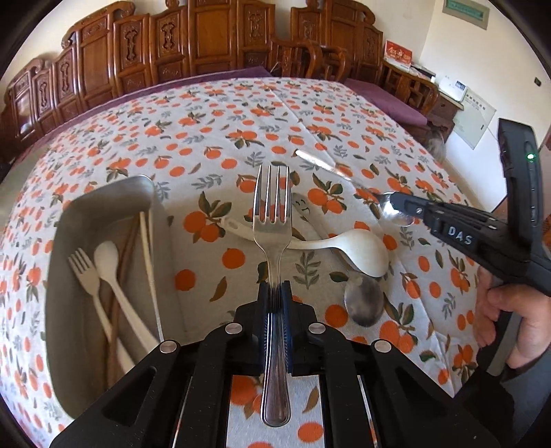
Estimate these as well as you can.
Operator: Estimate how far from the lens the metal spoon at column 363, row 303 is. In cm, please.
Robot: It's about 17 cm away.
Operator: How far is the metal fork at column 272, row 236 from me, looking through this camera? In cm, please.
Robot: That's 15 cm.
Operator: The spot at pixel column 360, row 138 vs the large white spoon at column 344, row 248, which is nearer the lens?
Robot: Going with the large white spoon at column 344, row 248.
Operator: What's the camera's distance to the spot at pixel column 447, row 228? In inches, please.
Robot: About 4 in.
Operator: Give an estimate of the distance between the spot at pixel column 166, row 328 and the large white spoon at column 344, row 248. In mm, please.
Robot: About 156 mm.
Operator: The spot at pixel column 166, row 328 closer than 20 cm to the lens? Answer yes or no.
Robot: Yes.
